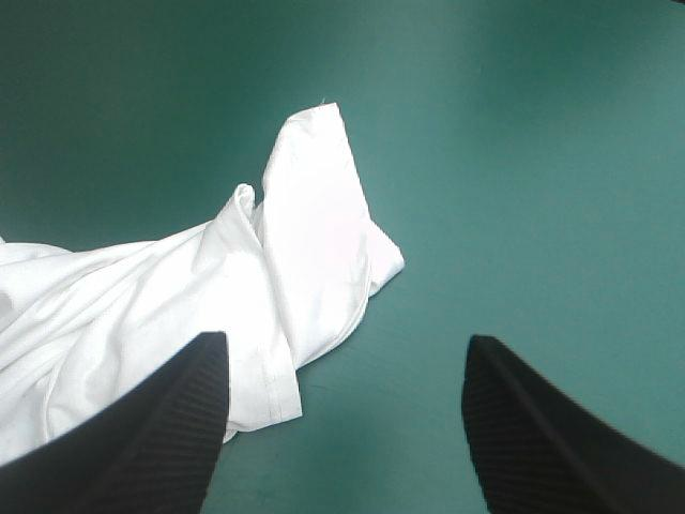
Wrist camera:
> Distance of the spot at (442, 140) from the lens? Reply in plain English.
In this image, the depth of the spot at (442, 140) is roughly 44.2 cm.
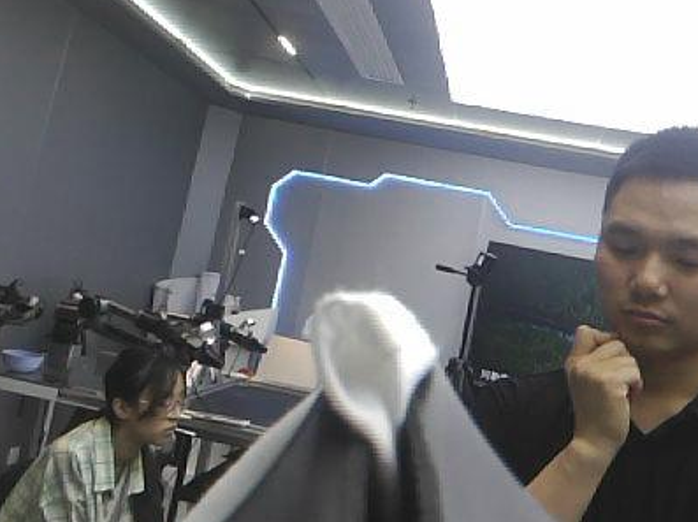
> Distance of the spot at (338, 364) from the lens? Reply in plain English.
In this image, the depth of the spot at (338, 364) is roughly 11.5 cm.
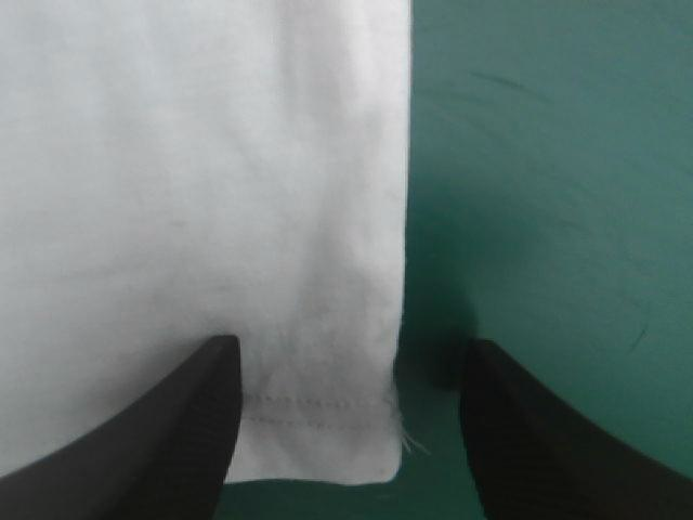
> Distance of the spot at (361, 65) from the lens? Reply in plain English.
In this image, the depth of the spot at (361, 65) is roughly 9.8 cm.
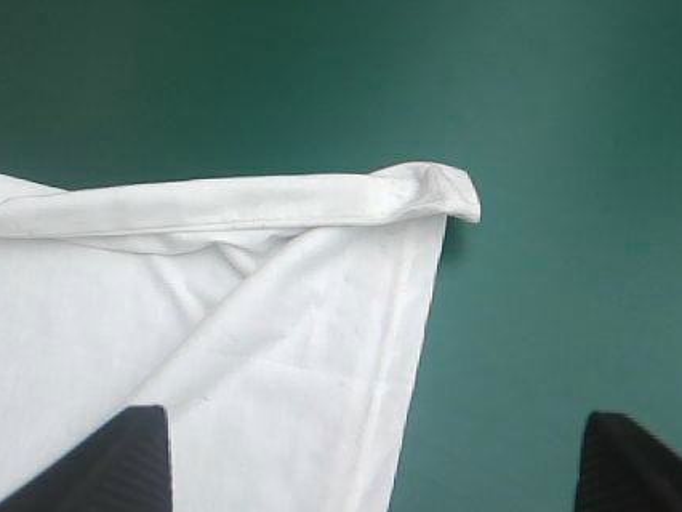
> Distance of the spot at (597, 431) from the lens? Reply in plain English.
In this image, the depth of the spot at (597, 431) is roughly 11.2 cm.
